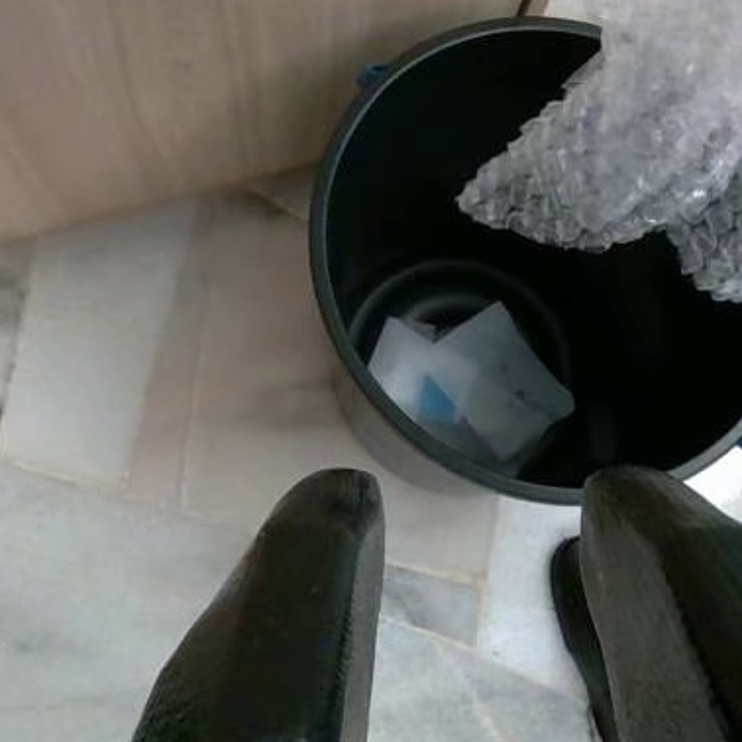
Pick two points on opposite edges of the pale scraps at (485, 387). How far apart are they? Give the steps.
Actual size ≈ 16.2 cm
Edges: (407, 317), (542, 439)
Size in pixels = sqrt((542 - 407)^2 + (439 - 317)^2) = 182 px
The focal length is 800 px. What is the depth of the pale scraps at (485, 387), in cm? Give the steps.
Depth = focal length * actual size / size in pixels = 800 * 16.2 / 182 = 71.2 cm
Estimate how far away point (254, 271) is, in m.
0.705
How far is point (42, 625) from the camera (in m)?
0.633
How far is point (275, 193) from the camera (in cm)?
71.8
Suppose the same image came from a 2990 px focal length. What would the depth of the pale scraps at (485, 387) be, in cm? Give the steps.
Depth = focal length * actual size / size in pixels = 2990 * 16.2 / 182 = 266.1 cm
